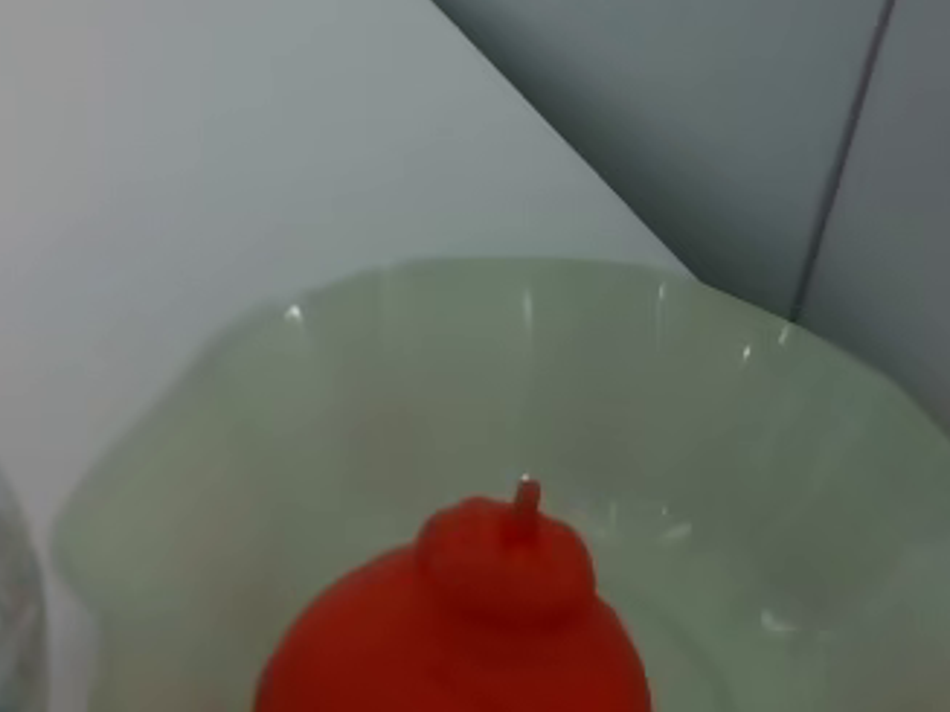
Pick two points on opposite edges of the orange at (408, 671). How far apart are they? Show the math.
Real size ≈ 8.0 cm
Opposite edges: (262, 671), (643, 671)
Size in pixels = 643 − 262 = 381 px
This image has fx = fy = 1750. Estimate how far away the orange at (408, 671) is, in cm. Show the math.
Distance from the camera = focal length × real size / size in pixels = 1750 × 8.0 / 381 = 36.7 cm
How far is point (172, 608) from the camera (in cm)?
38.8
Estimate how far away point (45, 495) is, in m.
0.450
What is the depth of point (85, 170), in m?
0.560
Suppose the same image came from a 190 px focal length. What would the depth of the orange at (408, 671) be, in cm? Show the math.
Distance from the camera = focal length × real size / size in pixels = 190 × 8.0 / 381 = 4.0 cm
